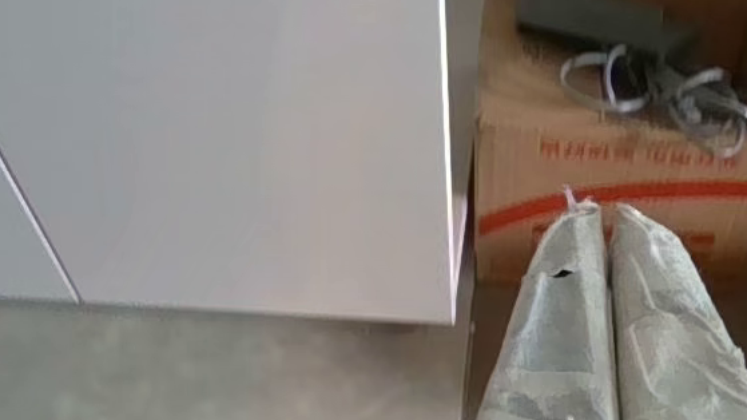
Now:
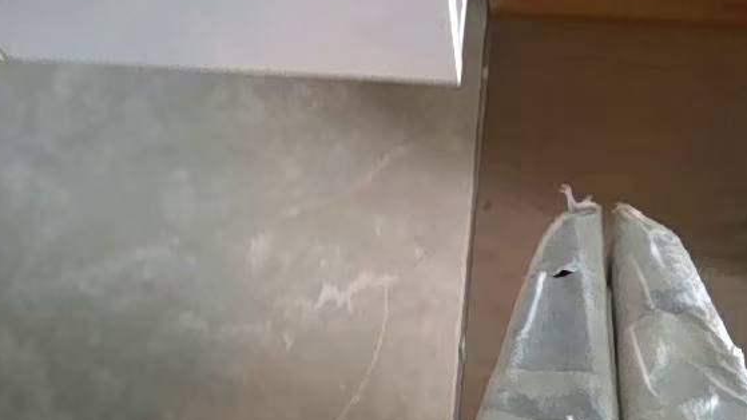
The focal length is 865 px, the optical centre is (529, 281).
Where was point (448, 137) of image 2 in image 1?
[440, 378]
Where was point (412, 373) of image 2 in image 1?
out of view
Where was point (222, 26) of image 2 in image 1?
[268, 271]
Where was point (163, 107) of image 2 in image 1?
[198, 352]
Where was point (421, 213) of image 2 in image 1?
out of view
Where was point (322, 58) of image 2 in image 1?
[344, 299]
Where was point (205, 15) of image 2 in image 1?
[256, 262]
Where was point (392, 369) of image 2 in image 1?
out of view
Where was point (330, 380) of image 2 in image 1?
out of view
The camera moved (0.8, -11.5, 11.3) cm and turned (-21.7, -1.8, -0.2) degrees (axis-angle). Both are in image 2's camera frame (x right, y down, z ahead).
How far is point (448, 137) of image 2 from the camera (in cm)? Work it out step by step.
Match in image 1: (440, 378)
Lens distortion: small
With the camera's turn undone = (440, 378) rotated by (21.7, 1.8, 0.2) degrees = (466, 44)
Disparity in y = 44 - 137 = -93 px
Pixels from centre = 44 - 281 = -237 px
Depth = (focal length · move down - pixels from centre · move ahead) / disparity = (865 · (-11.5) - (-237) · 11.3) / (-93) = (-9947.5 - (-2678.1)) / (-93) = -7269.4 / (-93) = 78.2 cm
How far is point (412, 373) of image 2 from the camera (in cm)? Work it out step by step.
Match in image 1: out of view, so can't triangulate
Estimated depth ≈ 70.8 cm
